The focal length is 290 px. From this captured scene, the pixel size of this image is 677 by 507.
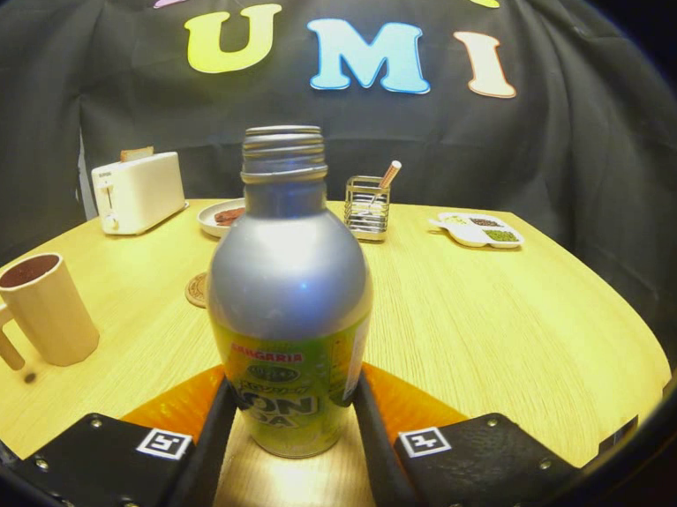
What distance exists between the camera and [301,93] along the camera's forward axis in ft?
2.101

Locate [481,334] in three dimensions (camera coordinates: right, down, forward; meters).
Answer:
(0.137, 0.086, 0.239)

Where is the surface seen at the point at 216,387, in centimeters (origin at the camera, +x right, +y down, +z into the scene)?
(-5.2, 6.9, 10.7)

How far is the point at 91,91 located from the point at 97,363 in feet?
3.810

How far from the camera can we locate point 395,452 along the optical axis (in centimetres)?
6.9

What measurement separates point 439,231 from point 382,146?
335 mm

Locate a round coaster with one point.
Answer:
[198,289]

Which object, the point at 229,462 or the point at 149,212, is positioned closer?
the point at 229,462

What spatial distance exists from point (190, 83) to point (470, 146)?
81.8 cm

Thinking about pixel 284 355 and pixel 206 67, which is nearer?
pixel 284 355

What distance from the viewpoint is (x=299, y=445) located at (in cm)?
11.9

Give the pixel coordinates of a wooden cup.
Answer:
[48,309]

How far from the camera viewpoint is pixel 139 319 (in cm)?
24.3

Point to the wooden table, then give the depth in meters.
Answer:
(500, 338), 0.231 meters

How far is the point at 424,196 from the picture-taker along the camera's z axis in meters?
0.739

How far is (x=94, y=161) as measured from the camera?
73.6 cm

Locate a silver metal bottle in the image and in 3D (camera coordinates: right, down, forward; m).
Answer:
(289, 276), at (-0.013, 0.007, 0.080)

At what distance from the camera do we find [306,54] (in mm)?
587

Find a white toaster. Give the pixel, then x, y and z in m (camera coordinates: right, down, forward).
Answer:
(138,190), at (-0.376, -0.140, 0.443)

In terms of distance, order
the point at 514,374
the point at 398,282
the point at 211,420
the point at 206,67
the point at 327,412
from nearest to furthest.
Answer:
the point at 211,420 → the point at 327,412 → the point at 514,374 → the point at 398,282 → the point at 206,67

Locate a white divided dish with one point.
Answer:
(479, 230)

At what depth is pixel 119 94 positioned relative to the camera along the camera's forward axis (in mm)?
624

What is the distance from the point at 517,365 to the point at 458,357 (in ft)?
0.191
